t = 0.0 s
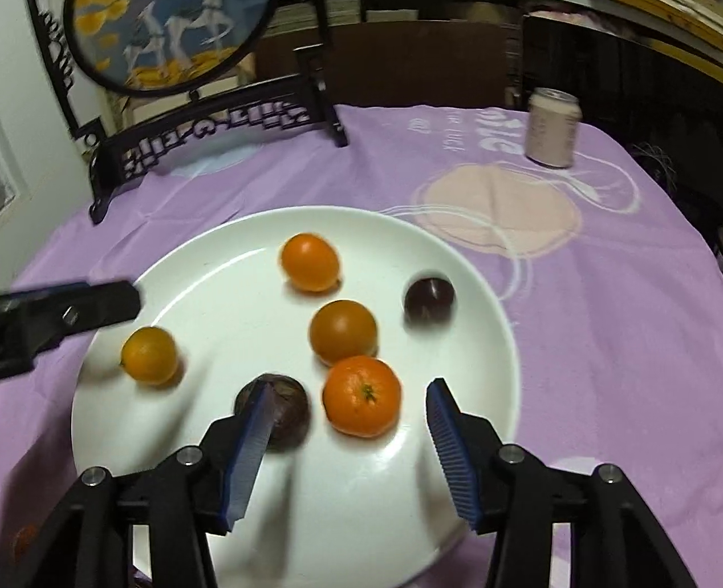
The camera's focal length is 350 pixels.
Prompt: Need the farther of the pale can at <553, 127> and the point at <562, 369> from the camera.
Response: The pale can at <553, 127>.

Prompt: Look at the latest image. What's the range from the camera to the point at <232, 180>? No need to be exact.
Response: 40 cm.

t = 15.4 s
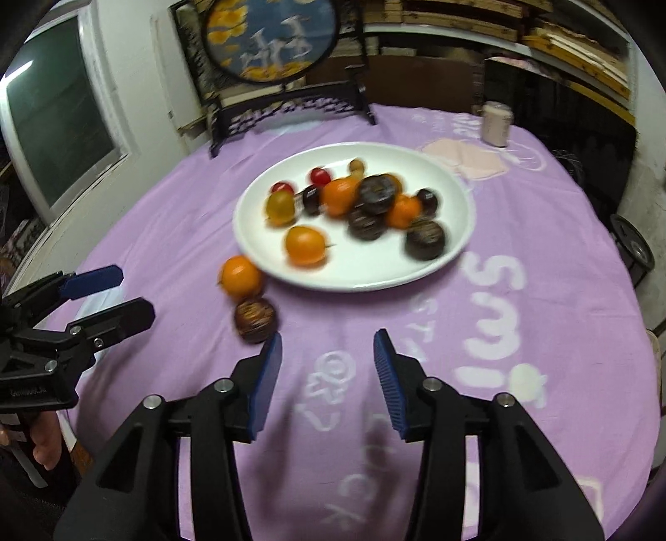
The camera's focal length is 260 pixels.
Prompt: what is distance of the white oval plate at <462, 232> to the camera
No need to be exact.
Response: 21 cm.

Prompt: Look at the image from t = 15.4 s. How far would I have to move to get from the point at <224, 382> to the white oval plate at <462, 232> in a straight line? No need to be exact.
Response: 22 cm.

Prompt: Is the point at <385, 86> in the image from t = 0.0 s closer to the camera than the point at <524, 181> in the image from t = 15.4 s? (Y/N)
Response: N.

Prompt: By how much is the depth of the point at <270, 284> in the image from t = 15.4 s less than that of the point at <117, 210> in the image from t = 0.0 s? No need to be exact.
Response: 17 cm.

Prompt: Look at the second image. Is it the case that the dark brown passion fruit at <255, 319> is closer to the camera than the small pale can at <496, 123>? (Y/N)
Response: Y.

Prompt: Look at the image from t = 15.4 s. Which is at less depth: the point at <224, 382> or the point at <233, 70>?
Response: The point at <224, 382>.

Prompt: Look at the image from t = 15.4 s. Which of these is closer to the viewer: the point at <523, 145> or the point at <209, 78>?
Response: The point at <523, 145>.

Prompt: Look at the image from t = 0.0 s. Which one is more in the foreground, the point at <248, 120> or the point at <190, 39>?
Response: The point at <190, 39>.

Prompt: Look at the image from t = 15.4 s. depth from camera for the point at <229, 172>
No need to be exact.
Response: 40 cm.

